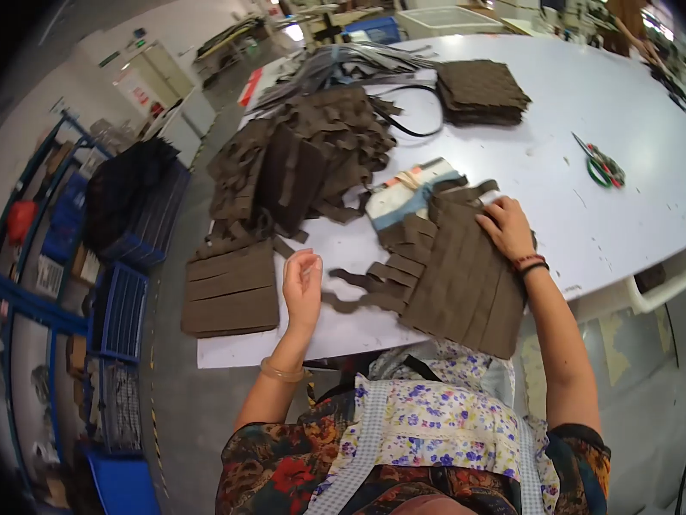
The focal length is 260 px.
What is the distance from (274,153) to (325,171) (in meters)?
0.140

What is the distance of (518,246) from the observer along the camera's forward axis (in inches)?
13.56

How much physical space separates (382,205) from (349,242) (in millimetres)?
95

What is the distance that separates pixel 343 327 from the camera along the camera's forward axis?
43.4 cm

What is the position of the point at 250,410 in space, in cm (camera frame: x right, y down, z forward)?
(-14.9, 23.3, 34.0)

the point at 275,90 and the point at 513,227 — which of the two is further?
the point at 275,90

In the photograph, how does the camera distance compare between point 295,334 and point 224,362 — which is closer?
point 295,334

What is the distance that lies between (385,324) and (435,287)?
9.9 centimetres

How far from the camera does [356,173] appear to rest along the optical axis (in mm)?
475

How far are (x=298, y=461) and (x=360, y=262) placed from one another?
356mm

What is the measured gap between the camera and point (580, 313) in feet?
2.218

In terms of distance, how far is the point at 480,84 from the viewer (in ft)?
1.583

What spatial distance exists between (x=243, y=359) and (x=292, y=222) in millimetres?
295

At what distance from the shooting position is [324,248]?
0.518m

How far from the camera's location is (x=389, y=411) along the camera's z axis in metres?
0.263

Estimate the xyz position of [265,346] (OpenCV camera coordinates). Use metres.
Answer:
(-0.151, 0.168, 0.471)

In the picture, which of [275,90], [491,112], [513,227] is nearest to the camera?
[513,227]

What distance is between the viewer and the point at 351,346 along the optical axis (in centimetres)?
41.6

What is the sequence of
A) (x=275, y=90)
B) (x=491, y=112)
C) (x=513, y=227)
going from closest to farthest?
(x=513, y=227) → (x=491, y=112) → (x=275, y=90)

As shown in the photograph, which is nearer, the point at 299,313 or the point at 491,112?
the point at 299,313

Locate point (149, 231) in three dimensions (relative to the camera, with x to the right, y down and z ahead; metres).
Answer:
(-1.728, -0.256, 1.867)

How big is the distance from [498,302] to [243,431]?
42.4cm

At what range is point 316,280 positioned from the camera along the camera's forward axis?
38.1 cm
